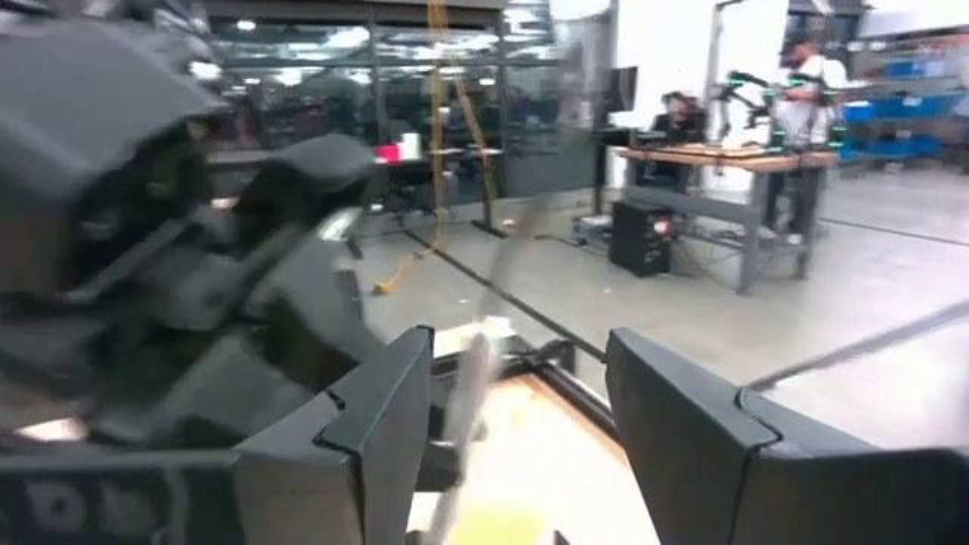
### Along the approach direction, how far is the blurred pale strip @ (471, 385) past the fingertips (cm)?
3.0cm.

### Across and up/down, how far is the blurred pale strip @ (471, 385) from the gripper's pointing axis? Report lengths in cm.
Left 1.4cm, down 2.8cm.

